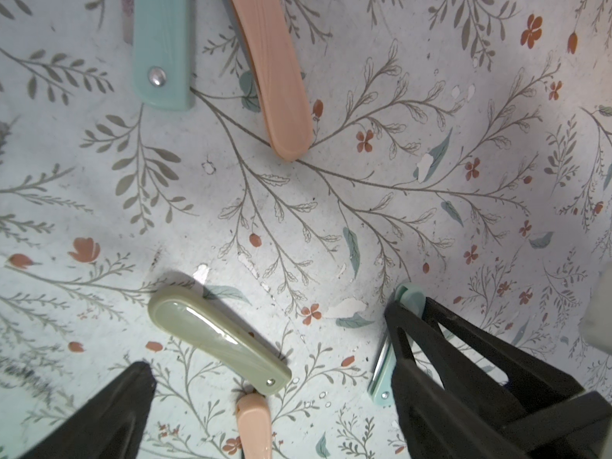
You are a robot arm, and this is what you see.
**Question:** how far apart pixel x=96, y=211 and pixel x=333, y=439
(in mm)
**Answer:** about 227 millimeters

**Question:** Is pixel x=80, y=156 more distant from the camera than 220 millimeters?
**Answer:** no

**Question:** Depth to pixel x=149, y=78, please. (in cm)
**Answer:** about 9.8 centimeters

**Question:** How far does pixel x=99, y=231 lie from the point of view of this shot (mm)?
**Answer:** about 111 millimeters

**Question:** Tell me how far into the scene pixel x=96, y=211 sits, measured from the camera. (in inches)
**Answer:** about 4.3 inches

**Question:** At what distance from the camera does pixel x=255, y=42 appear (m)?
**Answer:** about 0.108 meters

